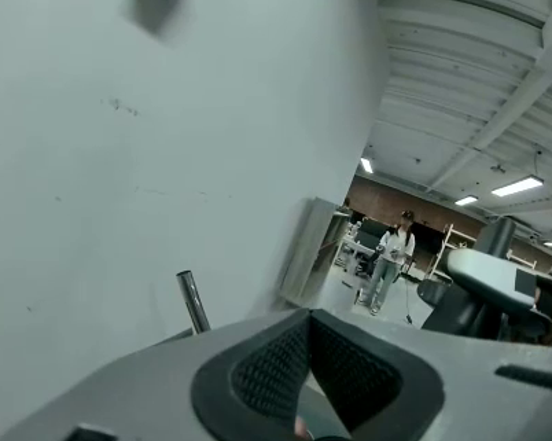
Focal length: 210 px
nearer to lens (the metal wand located at [192, 302] / pixel [282, 256]): the metal wand located at [192, 302]
measured depth of pixel [230, 91]: 20 inches
measured depth of pixel [157, 242]: 20 inches
deeper of pixel [455, 221] and pixel [139, 88]: pixel [455, 221]
distance from camera to pixel [477, 150]: 69 inches
distance pixel [139, 88] to the metal wand located at [192, 302]: 17 inches
3D dist pixel [300, 195] to pixel [230, 91]: 27 inches
